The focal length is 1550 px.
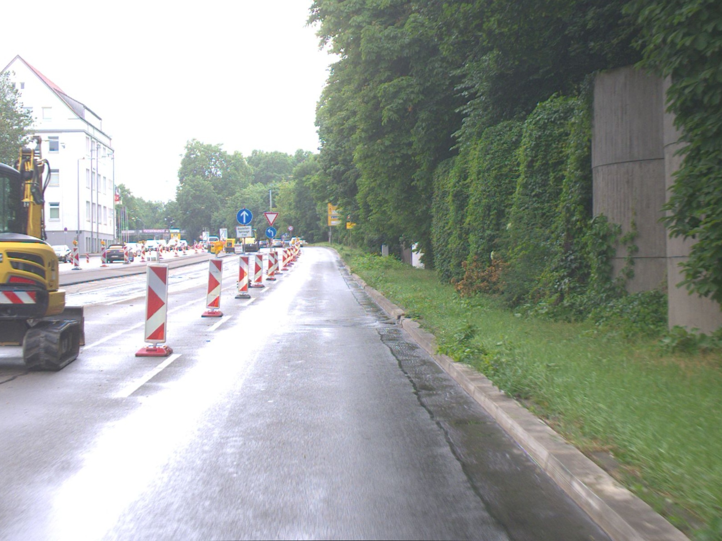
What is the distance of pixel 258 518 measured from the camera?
8.60 meters

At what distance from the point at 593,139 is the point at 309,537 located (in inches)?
753

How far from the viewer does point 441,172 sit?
49484 millimetres

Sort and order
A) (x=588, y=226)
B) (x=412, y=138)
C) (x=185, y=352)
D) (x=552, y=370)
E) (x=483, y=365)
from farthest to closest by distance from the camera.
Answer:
(x=412, y=138) > (x=588, y=226) > (x=185, y=352) > (x=483, y=365) > (x=552, y=370)

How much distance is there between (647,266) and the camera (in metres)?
24.3

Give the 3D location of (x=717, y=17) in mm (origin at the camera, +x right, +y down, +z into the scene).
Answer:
(3740, -2640, 16283)

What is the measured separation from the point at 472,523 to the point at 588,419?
290 centimetres

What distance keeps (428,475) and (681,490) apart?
90.8 inches

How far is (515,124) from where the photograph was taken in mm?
37264

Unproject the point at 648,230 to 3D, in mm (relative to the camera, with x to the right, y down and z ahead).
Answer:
(4491, -630, 24253)

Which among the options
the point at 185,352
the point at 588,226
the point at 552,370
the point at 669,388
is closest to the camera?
the point at 669,388

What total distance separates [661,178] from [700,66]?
281 inches

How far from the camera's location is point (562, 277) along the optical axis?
1067 inches

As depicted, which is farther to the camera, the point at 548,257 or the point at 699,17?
the point at 548,257

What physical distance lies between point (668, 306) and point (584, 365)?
25.5 ft

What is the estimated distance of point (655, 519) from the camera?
26.2ft

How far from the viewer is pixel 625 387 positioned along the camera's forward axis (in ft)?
43.4

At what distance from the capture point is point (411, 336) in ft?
83.9

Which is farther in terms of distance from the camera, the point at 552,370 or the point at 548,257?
the point at 548,257

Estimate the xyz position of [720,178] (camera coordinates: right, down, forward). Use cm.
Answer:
(409, -104, 1766)

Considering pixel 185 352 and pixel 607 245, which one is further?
pixel 607 245

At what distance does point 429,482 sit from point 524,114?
29.2 metres

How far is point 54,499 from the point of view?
9147mm
